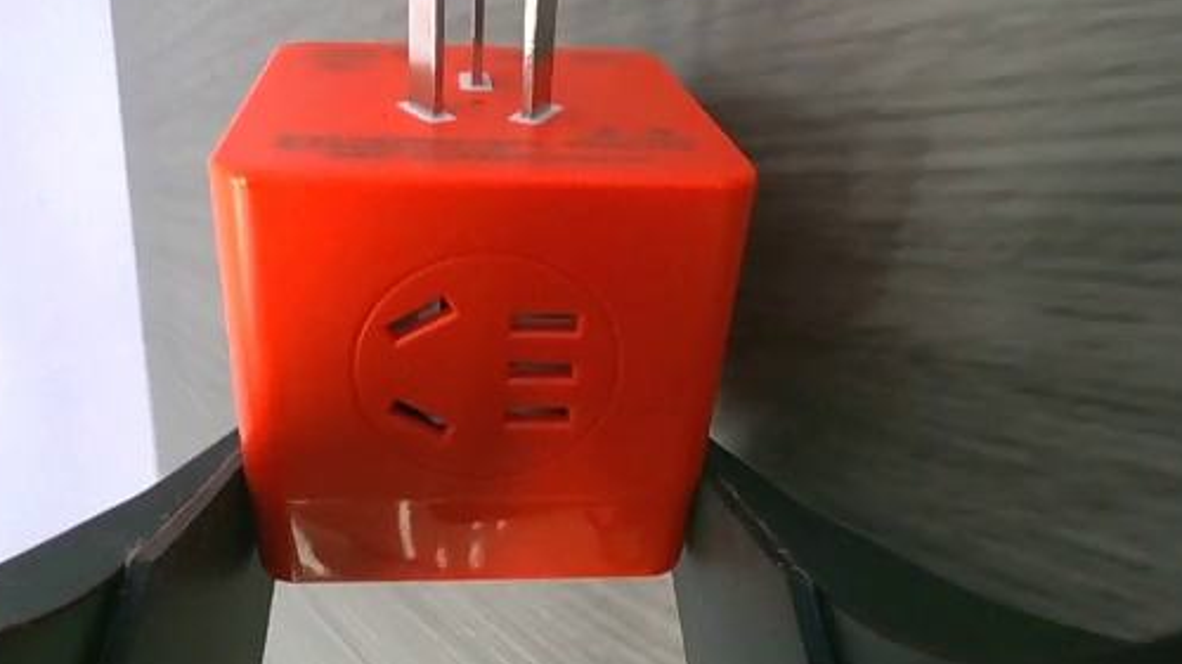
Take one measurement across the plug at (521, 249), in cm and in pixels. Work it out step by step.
True size ~ 5.8 cm
Endpoints: (219, 255), (744, 246)
Apparent size = sqrt((744 - 219)**2 + (255 - 246)**2) = 525 px
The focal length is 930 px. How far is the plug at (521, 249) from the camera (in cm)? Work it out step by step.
Distance = focal length * true size / apparent size = 930 * 5.8 / 525 = 10.3 cm
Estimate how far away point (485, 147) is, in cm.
10.3
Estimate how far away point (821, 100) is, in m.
0.126
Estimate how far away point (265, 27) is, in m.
0.328
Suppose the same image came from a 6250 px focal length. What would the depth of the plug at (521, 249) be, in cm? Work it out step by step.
Distance = focal length * true size / apparent size = 6250 * 5.8 / 525 = 69.0 cm
